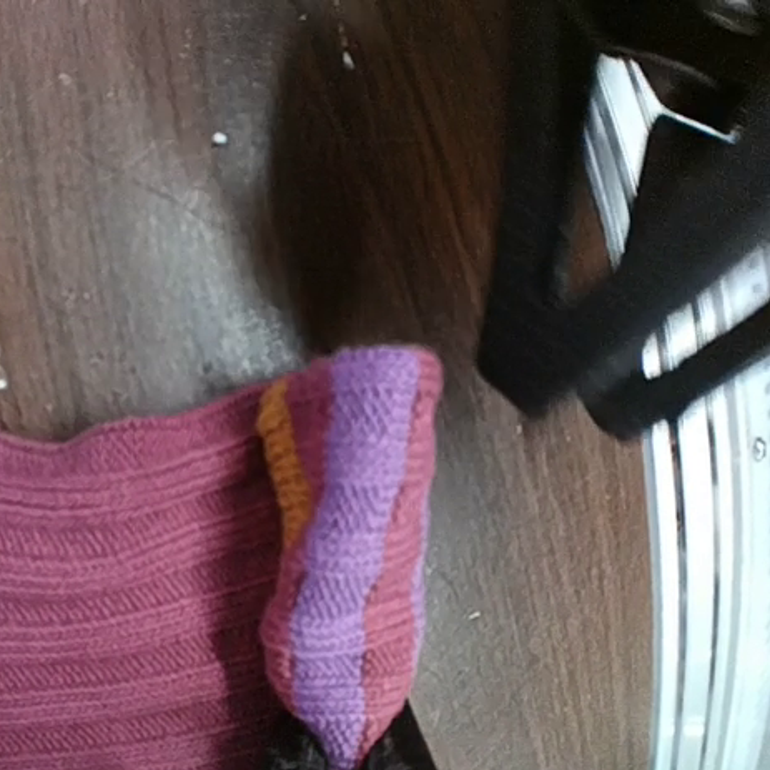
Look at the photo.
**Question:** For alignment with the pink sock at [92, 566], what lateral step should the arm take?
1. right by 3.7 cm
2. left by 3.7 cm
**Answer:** 2. left by 3.7 cm

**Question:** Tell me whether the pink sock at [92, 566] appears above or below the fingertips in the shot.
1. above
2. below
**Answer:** 1. above

